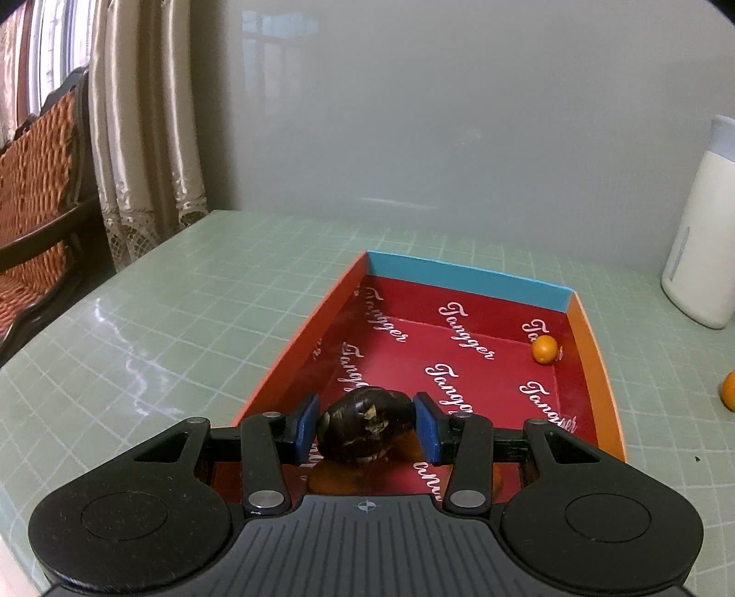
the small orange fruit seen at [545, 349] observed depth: 23 centimeters.
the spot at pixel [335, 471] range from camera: 14 centimeters.
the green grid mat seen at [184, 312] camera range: 28 centimeters.
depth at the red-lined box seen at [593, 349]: 17 centimeters.
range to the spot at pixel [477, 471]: 7 centimeters.
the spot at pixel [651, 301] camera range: 32 centimeters.
